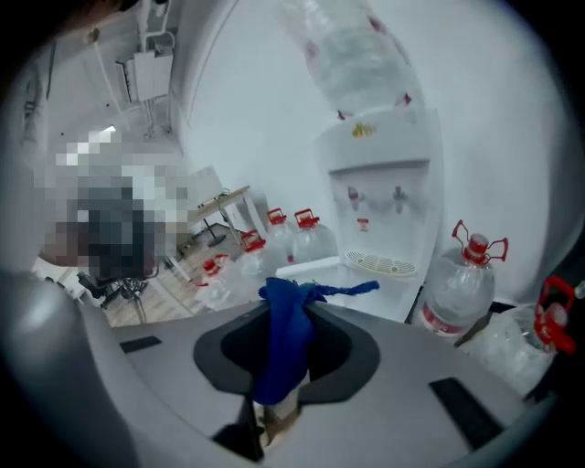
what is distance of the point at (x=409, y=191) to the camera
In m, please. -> 0.259 m.
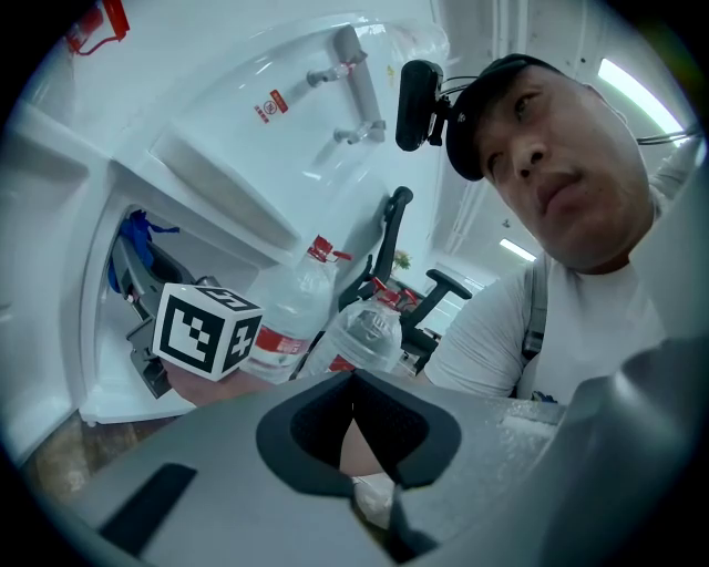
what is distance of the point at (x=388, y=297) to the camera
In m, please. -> 0.583 m.
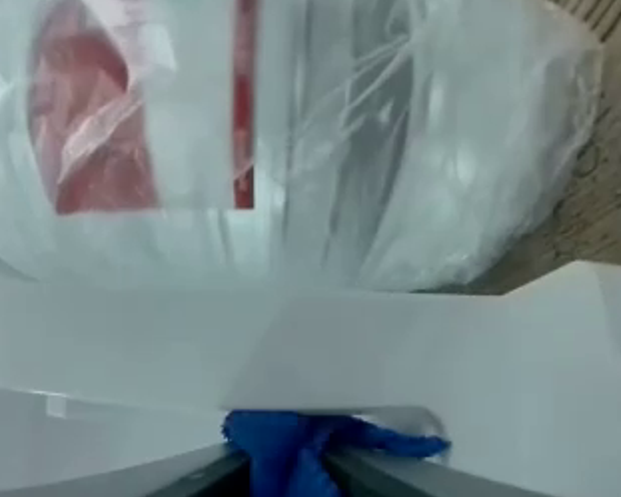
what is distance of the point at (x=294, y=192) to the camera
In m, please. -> 0.128 m.
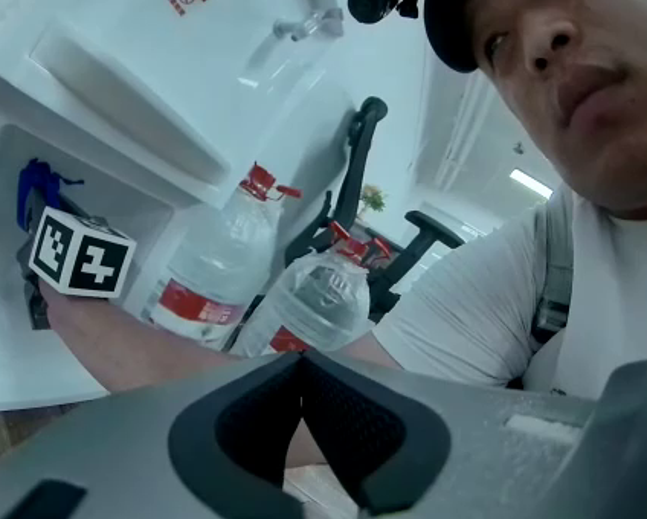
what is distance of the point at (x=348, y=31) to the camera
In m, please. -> 0.640 m.
